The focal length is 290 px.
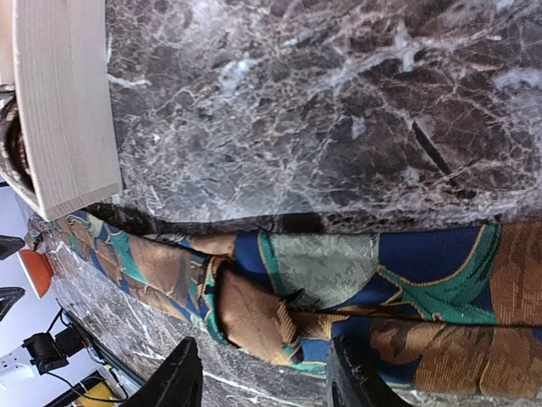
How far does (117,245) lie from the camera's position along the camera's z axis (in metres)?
0.16

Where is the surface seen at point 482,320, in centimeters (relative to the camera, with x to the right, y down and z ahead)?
(6.7, 3.5, 6.6)

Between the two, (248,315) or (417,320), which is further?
(248,315)

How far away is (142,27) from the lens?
0.11m

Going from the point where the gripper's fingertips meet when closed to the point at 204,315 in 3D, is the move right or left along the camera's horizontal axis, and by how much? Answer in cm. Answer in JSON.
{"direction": "left", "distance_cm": 2.7}

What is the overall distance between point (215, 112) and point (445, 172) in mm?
81

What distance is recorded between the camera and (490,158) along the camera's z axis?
0.06 m

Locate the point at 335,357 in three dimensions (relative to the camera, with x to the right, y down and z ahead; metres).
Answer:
(0.024, 0.050, 0.083)

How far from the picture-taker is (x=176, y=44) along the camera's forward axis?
103 millimetres

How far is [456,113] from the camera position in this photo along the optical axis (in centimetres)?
6.0

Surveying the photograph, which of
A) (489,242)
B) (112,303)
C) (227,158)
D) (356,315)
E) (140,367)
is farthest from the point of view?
(140,367)

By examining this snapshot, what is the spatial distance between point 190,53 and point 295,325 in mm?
108

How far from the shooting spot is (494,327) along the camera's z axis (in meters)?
0.06

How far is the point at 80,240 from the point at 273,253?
221 mm

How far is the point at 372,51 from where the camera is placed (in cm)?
6.7

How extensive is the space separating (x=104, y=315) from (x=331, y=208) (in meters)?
0.36

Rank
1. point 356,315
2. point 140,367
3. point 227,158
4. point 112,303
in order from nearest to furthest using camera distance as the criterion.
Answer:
point 356,315
point 227,158
point 112,303
point 140,367

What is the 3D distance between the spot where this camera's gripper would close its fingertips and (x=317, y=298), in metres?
0.03

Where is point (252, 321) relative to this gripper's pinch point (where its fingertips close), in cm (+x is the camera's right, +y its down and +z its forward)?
(-0.4, -0.8, 0.8)

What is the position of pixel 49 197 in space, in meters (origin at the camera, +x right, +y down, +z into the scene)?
(-0.112, -0.003, 0.124)

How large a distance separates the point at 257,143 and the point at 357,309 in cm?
6.6

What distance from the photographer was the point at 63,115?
0.401ft

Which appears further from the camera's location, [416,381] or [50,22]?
[50,22]

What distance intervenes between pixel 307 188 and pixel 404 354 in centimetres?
6.5

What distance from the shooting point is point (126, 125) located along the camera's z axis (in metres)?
0.14

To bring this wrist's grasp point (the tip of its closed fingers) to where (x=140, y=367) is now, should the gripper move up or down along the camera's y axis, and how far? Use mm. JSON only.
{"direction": "down", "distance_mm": 169}

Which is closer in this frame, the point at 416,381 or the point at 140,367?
the point at 416,381
